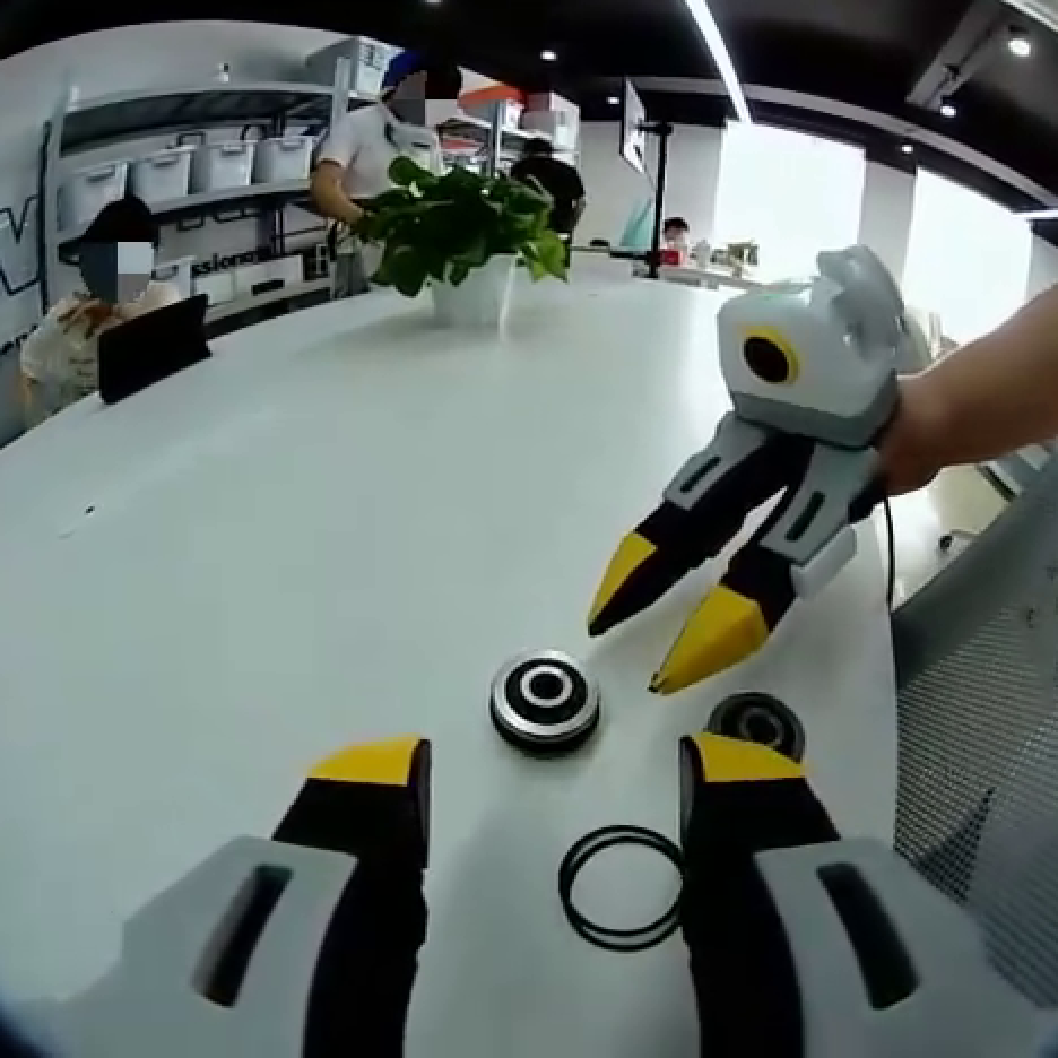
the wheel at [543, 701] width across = 1.7 inches
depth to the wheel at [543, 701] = 6.7 inches
